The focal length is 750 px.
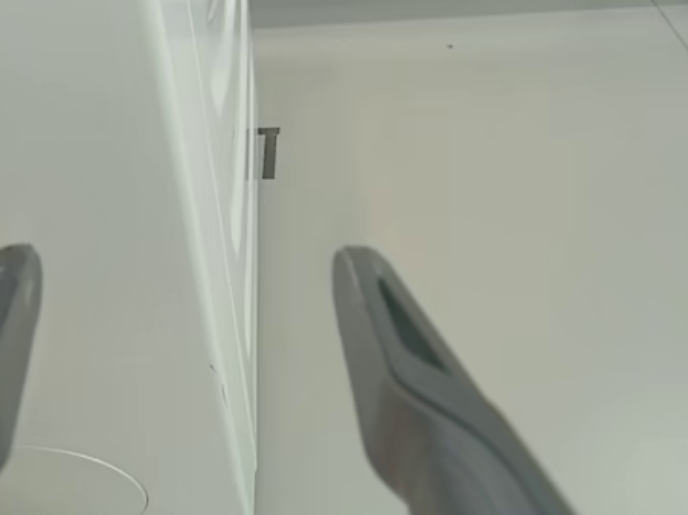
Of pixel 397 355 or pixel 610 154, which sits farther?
pixel 610 154

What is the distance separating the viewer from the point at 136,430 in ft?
1.122

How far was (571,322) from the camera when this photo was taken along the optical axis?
60.2 centimetres

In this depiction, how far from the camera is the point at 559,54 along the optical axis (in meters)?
0.842

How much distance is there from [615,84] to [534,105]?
0.086 meters

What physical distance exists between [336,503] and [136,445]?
0.173m

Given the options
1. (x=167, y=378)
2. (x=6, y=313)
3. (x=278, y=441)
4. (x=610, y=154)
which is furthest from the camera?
(x=610, y=154)

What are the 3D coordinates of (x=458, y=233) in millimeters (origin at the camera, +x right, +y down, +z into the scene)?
(89, -21, 659)

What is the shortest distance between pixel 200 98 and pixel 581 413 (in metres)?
0.384

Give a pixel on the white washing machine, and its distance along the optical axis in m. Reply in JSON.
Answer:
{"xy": [37, 35], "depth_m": 0.189}

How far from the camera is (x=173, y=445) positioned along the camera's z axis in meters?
0.354

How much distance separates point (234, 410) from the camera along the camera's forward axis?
0.357m

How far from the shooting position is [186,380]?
315 mm

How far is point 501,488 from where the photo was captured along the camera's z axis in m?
0.074

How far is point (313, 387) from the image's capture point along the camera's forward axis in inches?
21.45

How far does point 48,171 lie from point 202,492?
224 mm

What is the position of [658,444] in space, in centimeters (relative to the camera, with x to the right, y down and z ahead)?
(19.0, 11.6, 54.0)

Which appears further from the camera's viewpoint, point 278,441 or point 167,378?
point 278,441
